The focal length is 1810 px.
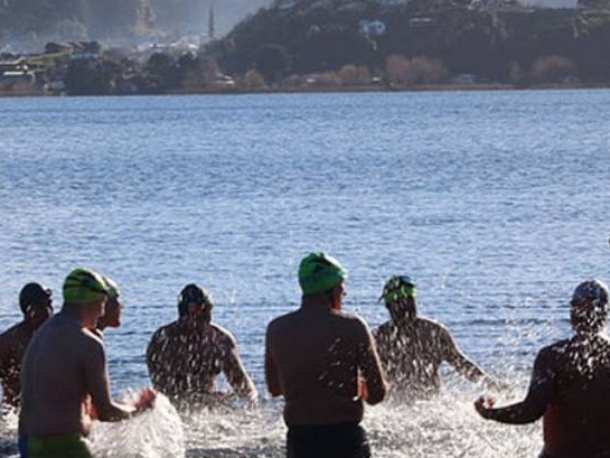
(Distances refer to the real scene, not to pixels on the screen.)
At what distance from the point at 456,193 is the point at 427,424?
143 ft

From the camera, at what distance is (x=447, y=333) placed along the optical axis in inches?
699

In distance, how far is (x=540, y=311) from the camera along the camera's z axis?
28763 millimetres

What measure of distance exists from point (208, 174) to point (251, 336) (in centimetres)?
4923

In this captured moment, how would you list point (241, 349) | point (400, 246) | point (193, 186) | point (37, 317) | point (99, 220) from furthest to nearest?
point (193, 186) → point (99, 220) → point (400, 246) → point (241, 349) → point (37, 317)

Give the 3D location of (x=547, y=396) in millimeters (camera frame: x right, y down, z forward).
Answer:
(1762, 1218, 13133)

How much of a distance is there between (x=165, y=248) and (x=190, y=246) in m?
0.61

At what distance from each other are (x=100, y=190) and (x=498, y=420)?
53301 millimetres

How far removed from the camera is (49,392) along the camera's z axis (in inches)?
519

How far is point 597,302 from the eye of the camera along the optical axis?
1287 centimetres

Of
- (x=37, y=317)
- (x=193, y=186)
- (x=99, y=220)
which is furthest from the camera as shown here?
(x=193, y=186)

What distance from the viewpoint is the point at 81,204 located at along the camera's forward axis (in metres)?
58.3

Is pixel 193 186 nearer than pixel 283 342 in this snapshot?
No

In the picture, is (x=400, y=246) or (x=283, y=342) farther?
(x=400, y=246)

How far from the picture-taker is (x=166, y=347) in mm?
17471

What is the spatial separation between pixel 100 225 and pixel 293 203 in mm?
9427

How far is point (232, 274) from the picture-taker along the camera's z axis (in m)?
35.7

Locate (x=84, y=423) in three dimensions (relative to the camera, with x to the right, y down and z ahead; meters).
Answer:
(-1.63, 1.44, 13.44)

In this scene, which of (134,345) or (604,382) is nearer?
(604,382)

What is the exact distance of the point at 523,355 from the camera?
80.0 ft

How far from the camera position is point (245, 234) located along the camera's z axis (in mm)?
45300

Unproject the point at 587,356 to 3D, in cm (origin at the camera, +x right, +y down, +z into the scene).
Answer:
(202, 91, 1296)

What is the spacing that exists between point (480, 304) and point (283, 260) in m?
9.04
